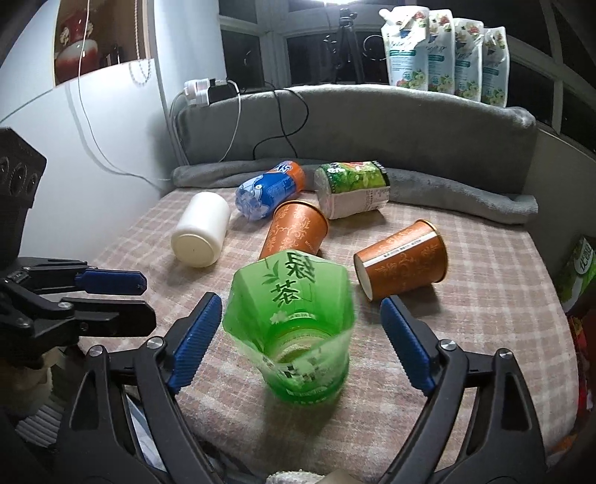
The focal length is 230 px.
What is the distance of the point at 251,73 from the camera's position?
3.105 ft

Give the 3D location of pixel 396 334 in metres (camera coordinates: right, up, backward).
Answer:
(0.044, -0.045, -0.091)

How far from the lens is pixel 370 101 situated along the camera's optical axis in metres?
0.335

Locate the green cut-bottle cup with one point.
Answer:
[298,328]

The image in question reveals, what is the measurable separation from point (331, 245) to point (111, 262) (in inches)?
15.22

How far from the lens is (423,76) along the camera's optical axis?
0.340 meters

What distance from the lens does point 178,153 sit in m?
0.561

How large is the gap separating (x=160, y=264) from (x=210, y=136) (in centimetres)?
34.4

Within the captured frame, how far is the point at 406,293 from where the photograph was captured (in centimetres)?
22.5

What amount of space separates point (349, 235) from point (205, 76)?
0.700 meters

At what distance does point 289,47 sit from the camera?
0.904 meters

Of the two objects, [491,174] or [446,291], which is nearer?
[446,291]

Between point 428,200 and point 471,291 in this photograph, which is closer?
point 471,291

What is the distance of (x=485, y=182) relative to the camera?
0.320 m

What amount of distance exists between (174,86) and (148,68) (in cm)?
10.9

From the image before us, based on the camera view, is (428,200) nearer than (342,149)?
Yes

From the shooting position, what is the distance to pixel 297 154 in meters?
0.446

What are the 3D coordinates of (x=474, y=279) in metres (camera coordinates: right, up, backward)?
(0.215, -0.055, -0.219)
